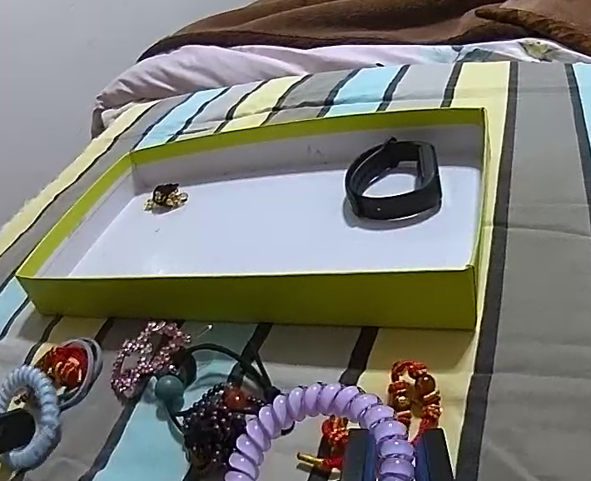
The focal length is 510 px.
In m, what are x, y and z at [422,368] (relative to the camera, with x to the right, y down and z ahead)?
(0.046, 0.047, 0.180)

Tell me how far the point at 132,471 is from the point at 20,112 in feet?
4.709

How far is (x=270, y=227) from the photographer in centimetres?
30.4

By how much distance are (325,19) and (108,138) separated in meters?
0.443

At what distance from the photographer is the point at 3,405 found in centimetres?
23.8

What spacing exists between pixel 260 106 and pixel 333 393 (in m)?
0.387

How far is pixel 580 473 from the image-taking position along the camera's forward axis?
135 millimetres

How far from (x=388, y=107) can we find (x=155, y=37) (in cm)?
149.1

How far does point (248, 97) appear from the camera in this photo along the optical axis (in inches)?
19.83

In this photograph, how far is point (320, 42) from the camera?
0.781 m

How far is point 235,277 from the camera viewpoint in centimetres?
22.3

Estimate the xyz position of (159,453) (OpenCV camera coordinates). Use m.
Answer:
(-0.061, 0.087, 0.199)

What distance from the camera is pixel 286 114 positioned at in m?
0.447

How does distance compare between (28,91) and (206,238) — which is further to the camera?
(28,91)

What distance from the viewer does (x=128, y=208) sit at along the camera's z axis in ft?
1.289

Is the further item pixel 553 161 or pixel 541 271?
pixel 553 161

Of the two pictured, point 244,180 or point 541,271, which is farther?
point 244,180

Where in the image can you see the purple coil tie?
[310, 450]
